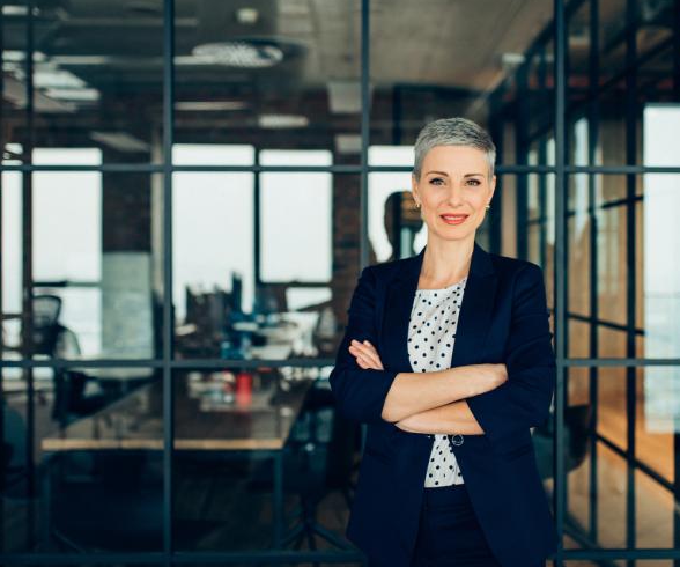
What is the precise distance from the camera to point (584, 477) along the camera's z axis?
5.64m

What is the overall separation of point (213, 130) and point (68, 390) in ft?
14.2

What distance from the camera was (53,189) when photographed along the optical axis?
1021 centimetres

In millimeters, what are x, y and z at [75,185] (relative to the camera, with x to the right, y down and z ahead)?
(-3429, -1268, 10217)

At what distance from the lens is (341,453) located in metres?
4.16

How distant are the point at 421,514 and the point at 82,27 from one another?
6.49 m

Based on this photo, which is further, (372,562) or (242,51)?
(242,51)

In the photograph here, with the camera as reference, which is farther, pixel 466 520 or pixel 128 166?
pixel 128 166

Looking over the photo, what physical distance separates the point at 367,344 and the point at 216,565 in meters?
2.76

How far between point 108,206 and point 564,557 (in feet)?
28.8

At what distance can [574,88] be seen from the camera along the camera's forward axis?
5.42 metres

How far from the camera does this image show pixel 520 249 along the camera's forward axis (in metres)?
7.42

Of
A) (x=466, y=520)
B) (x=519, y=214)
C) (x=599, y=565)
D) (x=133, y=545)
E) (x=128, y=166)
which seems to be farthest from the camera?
(x=519, y=214)

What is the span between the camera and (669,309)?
236 inches

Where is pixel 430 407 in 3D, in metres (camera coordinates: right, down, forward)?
(0.19, 0.26, 1.67)

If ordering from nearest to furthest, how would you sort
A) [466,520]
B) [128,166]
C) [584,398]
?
1. [466,520]
2. [128,166]
3. [584,398]

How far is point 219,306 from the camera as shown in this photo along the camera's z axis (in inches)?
366

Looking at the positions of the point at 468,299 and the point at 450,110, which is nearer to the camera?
the point at 468,299

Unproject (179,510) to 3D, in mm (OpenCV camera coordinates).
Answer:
(-1096, 1556, 5393)

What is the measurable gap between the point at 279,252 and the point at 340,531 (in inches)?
235

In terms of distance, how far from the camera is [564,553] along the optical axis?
247 centimetres

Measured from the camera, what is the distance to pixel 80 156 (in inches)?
407

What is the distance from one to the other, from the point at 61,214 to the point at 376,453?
943 cm
